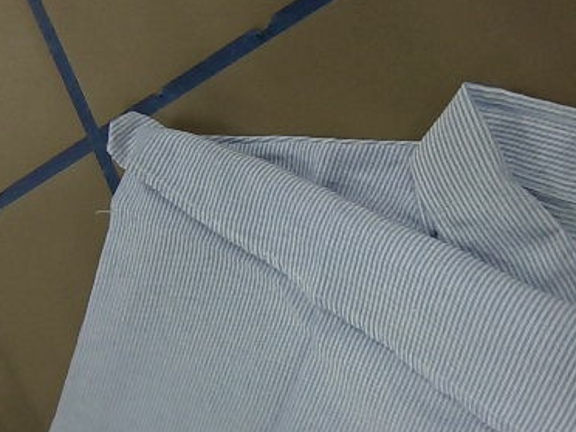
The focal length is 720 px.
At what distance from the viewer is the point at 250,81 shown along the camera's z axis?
366 mm

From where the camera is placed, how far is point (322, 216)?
331 millimetres

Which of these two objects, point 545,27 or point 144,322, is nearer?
point 545,27

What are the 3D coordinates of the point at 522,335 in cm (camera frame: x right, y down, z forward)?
(9.5, 4.8, 28.6)

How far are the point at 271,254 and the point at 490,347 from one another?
111 millimetres

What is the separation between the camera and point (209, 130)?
15.10 inches

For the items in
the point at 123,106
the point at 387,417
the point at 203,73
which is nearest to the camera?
the point at 387,417

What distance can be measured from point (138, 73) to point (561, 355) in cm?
26.3

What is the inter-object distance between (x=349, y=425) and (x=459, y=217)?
0.11 metres

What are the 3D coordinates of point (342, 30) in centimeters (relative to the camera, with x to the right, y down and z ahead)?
(2.6, -8.8, 33.6)

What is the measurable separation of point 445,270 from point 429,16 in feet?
0.37

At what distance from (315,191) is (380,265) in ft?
0.15

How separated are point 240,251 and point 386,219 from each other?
0.260ft

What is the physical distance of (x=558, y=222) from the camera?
0.976 feet

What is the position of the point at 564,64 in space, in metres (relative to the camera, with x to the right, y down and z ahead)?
(0.115, -0.063, 0.294)

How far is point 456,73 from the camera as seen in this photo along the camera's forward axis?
0.31 meters

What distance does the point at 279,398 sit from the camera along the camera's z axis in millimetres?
354

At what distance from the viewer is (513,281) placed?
28.9 centimetres

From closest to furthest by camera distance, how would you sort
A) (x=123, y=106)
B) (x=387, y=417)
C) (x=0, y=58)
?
(x=387, y=417) < (x=123, y=106) < (x=0, y=58)

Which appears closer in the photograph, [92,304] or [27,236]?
[92,304]

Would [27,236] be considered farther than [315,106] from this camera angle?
Yes

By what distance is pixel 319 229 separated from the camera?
0.33m

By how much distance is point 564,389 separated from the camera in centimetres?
27.9
